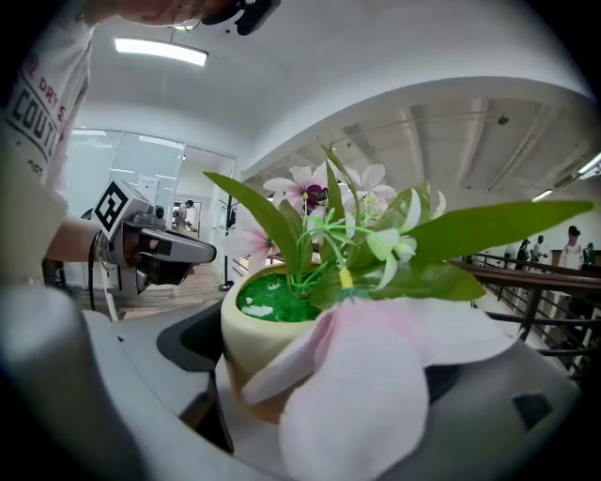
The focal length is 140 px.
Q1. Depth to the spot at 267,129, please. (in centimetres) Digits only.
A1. 202.6

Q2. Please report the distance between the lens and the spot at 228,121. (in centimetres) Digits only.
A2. 215.2

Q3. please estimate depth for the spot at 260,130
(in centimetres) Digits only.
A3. 223.0

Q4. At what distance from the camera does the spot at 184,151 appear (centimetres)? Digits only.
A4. 179.6

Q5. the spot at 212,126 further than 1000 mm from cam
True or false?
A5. true

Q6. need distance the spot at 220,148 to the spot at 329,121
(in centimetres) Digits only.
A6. 212.3

